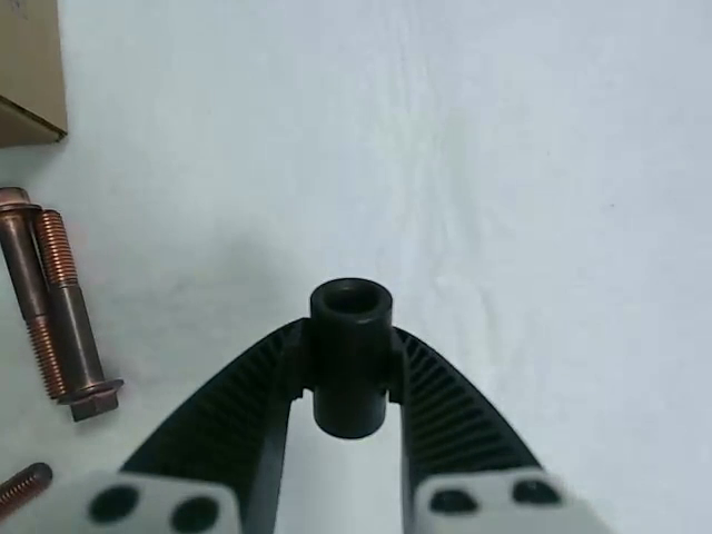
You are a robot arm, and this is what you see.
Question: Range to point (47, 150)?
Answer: approx. 18.4 cm

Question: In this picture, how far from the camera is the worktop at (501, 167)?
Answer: approx. 18.2 cm

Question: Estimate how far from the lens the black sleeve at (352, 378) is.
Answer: approx. 12.5 cm

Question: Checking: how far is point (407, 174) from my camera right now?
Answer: approx. 18.2 cm

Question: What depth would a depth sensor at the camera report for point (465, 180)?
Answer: approx. 18.2 cm

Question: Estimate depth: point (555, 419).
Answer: approx. 17.6 cm

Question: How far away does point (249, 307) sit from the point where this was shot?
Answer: approx. 18.0 cm

